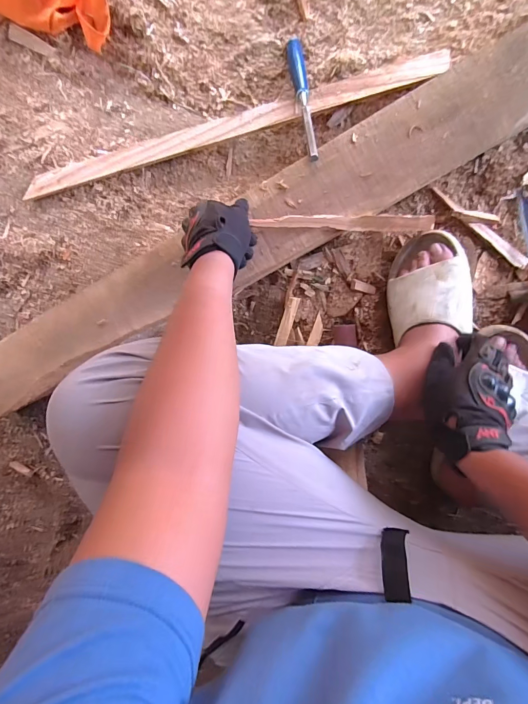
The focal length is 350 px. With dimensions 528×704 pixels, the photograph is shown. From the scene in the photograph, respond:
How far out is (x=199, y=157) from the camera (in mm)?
601

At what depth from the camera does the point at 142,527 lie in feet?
0.784

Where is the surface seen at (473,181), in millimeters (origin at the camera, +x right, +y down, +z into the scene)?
(324, -264, 542)

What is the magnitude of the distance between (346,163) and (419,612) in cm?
54.1

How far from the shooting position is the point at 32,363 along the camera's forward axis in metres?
0.612

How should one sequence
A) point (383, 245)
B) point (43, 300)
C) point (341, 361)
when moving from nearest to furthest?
point (341, 361) → point (383, 245) → point (43, 300)

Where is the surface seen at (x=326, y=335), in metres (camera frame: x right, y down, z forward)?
(0.109, -0.028, 0.607)

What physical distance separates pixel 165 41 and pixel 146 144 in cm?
17.1

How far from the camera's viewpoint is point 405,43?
55.2 centimetres

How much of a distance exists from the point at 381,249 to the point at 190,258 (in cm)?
33.6

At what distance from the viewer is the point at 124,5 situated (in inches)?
22.29

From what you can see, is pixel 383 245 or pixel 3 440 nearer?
pixel 383 245

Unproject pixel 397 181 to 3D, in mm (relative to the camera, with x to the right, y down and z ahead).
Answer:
(196, -250, 513)

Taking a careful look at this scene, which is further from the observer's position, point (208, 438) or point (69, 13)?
point (69, 13)

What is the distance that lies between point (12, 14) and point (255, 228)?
54.6cm

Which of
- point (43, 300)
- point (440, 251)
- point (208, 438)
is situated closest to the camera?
point (208, 438)

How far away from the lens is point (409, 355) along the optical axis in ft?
1.515

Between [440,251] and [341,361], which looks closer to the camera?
[341,361]

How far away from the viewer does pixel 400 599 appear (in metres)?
0.302

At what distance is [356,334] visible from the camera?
0.589 metres

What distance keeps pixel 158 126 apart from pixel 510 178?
576 millimetres

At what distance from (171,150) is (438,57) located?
0.437 meters

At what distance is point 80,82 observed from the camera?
2.008ft
